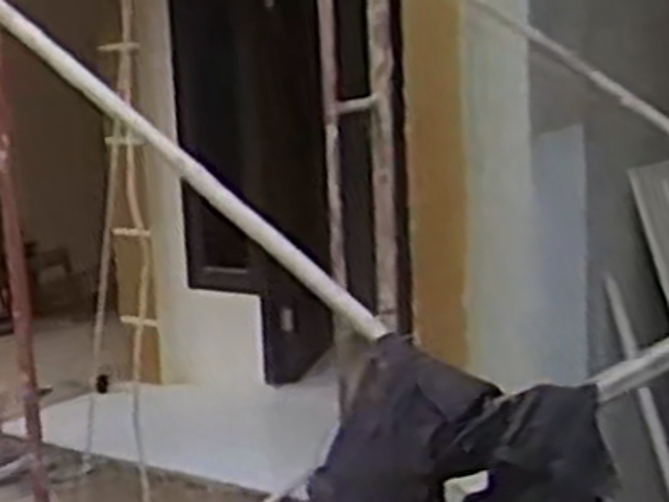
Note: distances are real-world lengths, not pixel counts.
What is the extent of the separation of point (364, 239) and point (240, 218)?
4.672 feet

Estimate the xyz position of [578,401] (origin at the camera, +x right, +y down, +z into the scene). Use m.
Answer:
(0.227, 0.141, 1.207)

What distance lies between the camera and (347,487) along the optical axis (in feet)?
4.117

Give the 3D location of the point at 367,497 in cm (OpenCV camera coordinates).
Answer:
(3.3, 24.2, 124.2)

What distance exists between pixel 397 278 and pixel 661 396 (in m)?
0.619

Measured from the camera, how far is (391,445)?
121.8 centimetres

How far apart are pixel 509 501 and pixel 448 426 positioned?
0.091 m

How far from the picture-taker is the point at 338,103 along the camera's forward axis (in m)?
2.773

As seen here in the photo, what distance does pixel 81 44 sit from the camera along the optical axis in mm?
2319

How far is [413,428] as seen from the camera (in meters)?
1.230

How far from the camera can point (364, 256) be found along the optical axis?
2.865 m

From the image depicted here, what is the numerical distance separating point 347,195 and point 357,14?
43.8cm

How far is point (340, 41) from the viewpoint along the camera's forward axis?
108.90 inches

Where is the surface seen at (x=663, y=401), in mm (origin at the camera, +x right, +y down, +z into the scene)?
(703, 325, 2799)

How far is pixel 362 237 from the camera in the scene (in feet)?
9.296

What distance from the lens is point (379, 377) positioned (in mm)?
1255
